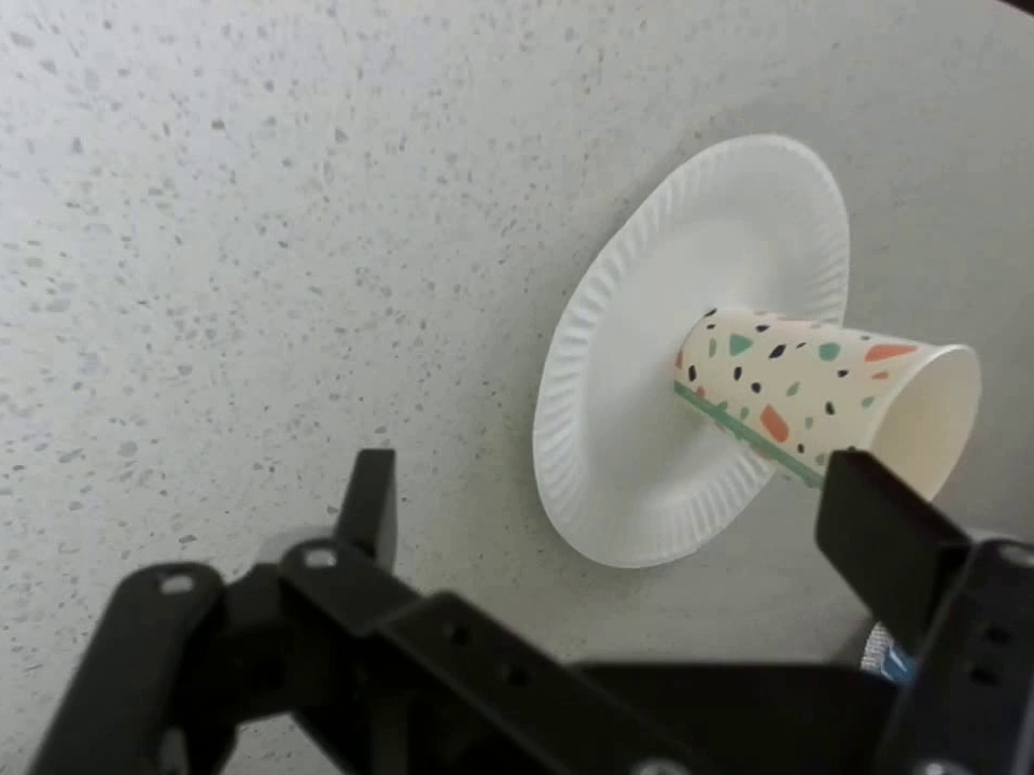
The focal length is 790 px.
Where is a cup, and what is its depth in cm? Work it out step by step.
Location: (784, 388)
Opposite edges: (809, 484), (837, 324)
Size in pixels = sqrt((837 - 809)**2 + (484 - 324)**2) = 162 px
Real size ~ 7.1 cm
Depth = focal length * real size / size in pixels = 790 * 7.1 / 162 = 34.6 cm
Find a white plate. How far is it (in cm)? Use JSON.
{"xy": [628, 420], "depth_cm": 39.8}
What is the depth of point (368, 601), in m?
0.103
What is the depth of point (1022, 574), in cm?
11.0
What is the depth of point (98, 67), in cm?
21.4
